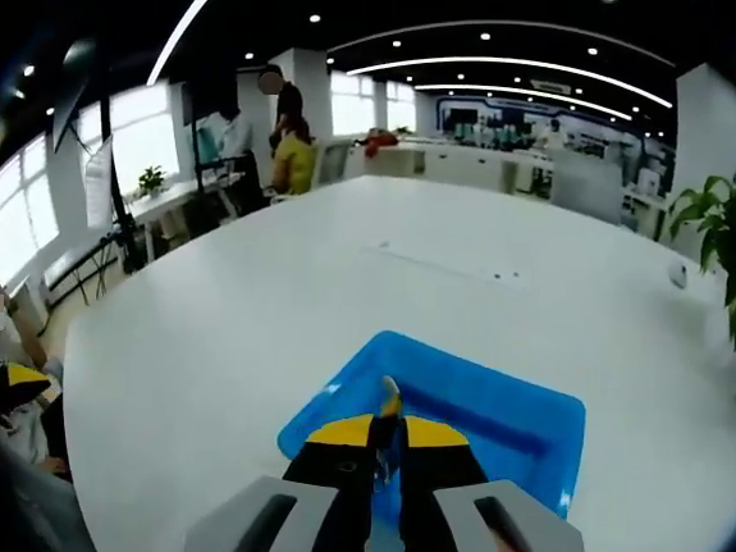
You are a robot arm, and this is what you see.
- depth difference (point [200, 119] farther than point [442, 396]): 1.0 m
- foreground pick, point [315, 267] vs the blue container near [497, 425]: the blue container near [497, 425]
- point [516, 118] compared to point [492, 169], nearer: point [492, 169]
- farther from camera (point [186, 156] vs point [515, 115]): point [515, 115]
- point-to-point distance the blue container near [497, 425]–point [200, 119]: 1.8 m
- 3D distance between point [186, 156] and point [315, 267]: 4.3 m
